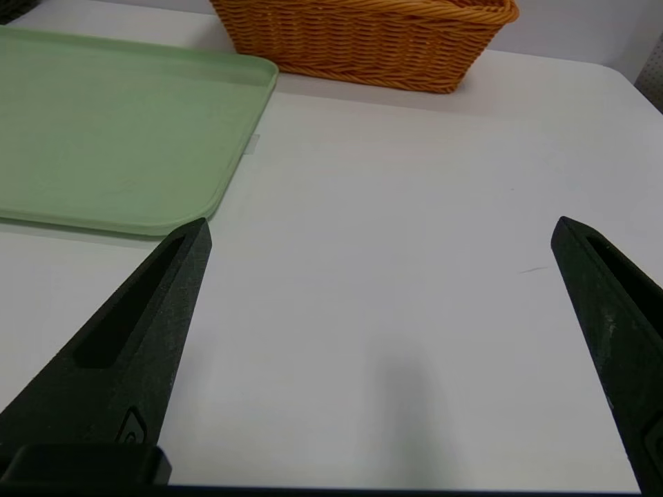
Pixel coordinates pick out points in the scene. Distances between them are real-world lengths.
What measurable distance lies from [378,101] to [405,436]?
322 millimetres

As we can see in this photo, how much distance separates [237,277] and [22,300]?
0.346 ft

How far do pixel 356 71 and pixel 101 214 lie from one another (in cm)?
27.8

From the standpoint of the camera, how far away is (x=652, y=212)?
324 millimetres

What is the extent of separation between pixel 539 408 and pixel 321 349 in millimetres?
104

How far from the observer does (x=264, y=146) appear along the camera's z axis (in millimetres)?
347

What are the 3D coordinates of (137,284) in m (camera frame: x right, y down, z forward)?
(-0.039, 0.007, 0.090)

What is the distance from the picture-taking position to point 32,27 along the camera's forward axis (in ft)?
1.589

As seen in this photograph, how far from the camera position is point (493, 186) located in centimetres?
33.2

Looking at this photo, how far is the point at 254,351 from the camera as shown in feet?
0.698

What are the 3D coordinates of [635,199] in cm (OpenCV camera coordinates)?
(23.2, -3.7, 33.5)

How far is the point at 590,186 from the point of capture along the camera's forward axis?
13.51 inches

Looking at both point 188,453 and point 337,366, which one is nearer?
point 188,453

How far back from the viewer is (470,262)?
0.270 m

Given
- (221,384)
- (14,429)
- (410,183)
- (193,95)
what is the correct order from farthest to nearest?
(193,95), (410,183), (221,384), (14,429)

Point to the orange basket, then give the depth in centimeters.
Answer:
(366, 41), 40.6 centimeters

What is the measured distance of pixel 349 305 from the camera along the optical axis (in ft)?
0.780

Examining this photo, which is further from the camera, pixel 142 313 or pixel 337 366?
pixel 337 366
